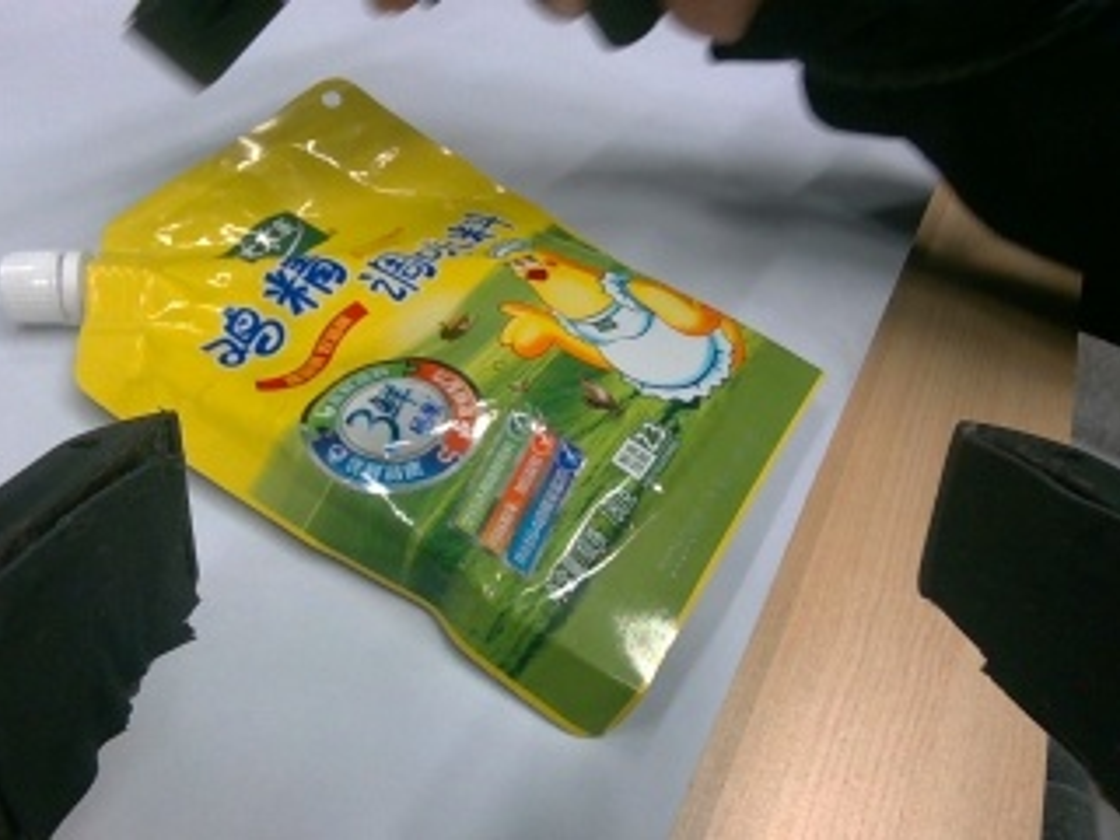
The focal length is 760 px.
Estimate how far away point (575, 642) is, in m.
0.152
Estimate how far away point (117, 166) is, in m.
0.277
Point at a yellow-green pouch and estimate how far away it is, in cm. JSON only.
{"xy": [467, 400], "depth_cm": 18.1}
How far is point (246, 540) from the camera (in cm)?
17.5
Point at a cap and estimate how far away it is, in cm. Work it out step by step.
Pixel: (40, 274)
Edges: (1, 288), (82, 288)
Apparent size = 82 − 1 = 81 px
Actual size ≈ 2.1 cm
Depth = focal length × actual size ÷ apparent size = 760 × 2.1 ÷ 81 = 19.7 cm
